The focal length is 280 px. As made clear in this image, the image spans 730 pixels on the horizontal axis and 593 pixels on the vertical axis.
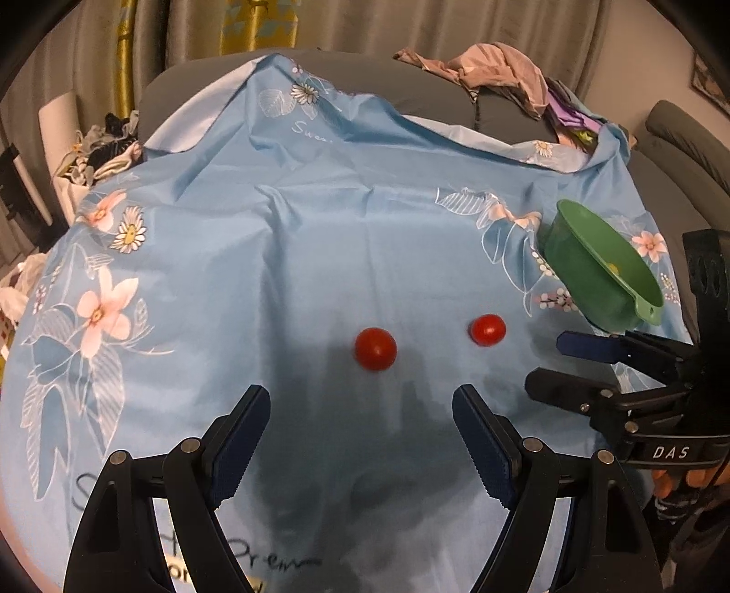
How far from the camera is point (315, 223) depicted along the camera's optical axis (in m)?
0.280

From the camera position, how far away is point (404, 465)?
146 millimetres

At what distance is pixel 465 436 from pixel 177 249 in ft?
0.896

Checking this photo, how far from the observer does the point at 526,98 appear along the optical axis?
44.8 cm

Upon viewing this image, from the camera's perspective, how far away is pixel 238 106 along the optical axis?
38.1 centimetres

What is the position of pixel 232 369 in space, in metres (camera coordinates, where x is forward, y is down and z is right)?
(0.161, 0.036, -0.083)

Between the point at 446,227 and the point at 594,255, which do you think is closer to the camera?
the point at 594,255

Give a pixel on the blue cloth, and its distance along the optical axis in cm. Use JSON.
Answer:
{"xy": [319, 255], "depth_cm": 25.1}

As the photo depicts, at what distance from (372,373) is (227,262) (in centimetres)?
14.3

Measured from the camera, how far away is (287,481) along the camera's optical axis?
127 mm

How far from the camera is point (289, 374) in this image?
0.168 metres

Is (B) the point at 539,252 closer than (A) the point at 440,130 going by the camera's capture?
Yes

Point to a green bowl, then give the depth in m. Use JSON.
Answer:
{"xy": [603, 269], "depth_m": 0.207}

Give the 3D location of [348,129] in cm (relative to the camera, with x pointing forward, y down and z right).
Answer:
(46.0, -35.4, -3.0)

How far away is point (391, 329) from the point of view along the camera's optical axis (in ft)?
0.699

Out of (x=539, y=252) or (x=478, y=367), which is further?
(x=539, y=252)

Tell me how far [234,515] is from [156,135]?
0.619m

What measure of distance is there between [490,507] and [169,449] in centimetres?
19.8

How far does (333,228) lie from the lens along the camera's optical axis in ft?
0.917
